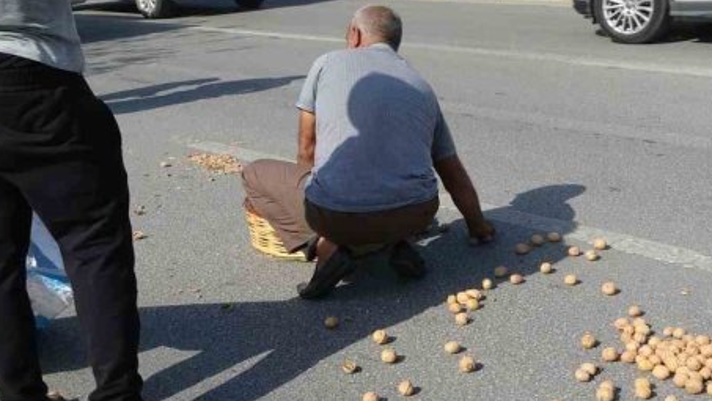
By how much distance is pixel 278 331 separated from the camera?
3807 mm

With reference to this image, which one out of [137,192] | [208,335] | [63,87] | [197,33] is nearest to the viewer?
[63,87]

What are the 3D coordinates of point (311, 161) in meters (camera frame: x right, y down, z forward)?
(-0.18, -0.16, 4.36)

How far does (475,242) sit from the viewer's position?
4.56 m

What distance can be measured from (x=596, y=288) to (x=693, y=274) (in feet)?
1.35

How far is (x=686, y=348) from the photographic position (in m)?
3.37

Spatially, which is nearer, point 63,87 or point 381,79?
point 63,87

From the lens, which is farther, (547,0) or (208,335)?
(547,0)

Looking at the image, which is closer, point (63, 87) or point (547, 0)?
point (63, 87)

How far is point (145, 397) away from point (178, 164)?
10.2 feet

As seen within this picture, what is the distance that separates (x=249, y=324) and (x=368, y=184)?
68 cm

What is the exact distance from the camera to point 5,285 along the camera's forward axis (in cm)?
294

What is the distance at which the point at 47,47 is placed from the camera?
8.92 feet

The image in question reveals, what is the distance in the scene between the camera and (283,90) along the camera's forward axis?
8.45 meters

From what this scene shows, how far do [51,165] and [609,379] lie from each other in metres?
1.80

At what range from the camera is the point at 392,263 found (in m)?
4.15

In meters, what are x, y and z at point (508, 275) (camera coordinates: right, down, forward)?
(0.61, 0.30, 4.19)

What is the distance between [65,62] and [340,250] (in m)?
1.55

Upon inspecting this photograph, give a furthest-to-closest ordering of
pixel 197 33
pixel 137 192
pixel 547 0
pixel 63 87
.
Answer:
pixel 547 0 → pixel 197 33 → pixel 137 192 → pixel 63 87

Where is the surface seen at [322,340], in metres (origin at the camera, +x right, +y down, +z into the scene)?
(-0.11, 0.49, 3.72)

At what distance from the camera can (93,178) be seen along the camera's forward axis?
2779mm

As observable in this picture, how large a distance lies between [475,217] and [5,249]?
84.4 inches

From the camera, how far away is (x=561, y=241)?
455 cm
